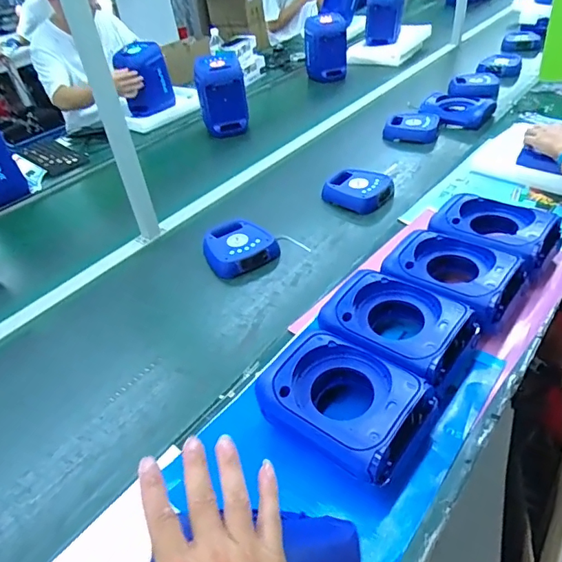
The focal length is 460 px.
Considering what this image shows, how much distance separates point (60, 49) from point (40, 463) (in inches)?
56.54

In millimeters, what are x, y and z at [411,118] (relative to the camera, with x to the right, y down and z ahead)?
(409, -508, 1453)

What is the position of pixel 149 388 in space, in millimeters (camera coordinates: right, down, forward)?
(-237, 194, 840)

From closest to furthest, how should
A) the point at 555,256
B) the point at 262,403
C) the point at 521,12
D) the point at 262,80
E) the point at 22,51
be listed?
the point at 262,403
the point at 555,256
the point at 262,80
the point at 521,12
the point at 22,51

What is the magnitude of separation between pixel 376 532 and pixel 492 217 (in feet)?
2.198

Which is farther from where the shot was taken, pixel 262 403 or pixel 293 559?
pixel 262 403

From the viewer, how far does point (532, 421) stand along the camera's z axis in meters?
1.328

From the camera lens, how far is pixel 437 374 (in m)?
0.701

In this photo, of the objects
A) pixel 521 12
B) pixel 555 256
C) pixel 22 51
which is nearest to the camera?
pixel 555 256

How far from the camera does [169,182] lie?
1627 millimetres

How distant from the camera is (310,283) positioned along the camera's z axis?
3.286 feet

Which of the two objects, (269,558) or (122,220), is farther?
(122,220)

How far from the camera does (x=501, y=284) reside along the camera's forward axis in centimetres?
77.6

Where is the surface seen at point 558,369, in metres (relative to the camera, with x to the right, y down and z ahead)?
(0.811, 0.258, 1.355)

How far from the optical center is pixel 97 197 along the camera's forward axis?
54.25 inches

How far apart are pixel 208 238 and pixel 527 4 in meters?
2.009

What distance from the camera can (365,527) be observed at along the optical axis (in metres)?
0.621

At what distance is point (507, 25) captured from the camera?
201.0 cm

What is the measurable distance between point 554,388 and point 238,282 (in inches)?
39.54

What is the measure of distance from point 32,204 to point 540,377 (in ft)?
5.132

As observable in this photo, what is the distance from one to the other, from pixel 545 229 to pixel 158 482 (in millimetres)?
831

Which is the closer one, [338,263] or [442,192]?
[338,263]

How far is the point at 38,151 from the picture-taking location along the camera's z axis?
1516 mm
